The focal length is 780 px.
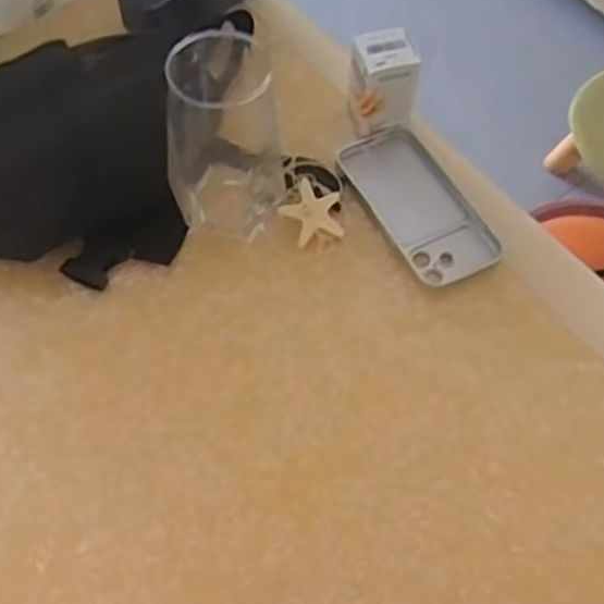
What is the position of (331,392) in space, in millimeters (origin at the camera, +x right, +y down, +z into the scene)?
(21, 65, 553)

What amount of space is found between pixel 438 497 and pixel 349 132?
0.333 meters

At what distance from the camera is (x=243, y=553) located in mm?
494

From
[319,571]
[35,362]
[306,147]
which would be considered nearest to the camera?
[319,571]

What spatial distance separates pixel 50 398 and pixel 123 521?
0.361 ft

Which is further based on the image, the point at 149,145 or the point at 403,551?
the point at 149,145

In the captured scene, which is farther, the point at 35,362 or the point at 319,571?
the point at 35,362

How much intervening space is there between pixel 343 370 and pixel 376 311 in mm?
56

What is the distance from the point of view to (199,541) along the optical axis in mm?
499

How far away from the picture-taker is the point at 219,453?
0.527 metres

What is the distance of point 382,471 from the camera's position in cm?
52.0

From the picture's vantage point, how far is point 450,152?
660 millimetres

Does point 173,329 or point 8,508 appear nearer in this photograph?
point 8,508

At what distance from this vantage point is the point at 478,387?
553 mm

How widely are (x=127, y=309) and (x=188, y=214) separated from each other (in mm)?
91

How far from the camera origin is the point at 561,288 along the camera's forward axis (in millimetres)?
596

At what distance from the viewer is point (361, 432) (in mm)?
536

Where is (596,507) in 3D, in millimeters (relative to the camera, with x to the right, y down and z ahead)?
(192, 134, 506)

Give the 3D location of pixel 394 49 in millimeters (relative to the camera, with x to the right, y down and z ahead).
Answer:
(73, -200, 626)

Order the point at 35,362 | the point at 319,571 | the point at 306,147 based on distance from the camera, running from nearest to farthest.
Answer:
the point at 319,571
the point at 35,362
the point at 306,147

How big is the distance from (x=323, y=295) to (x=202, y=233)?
0.110 m

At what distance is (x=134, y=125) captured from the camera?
2.045 feet

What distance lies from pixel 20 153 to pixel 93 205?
2.79 inches
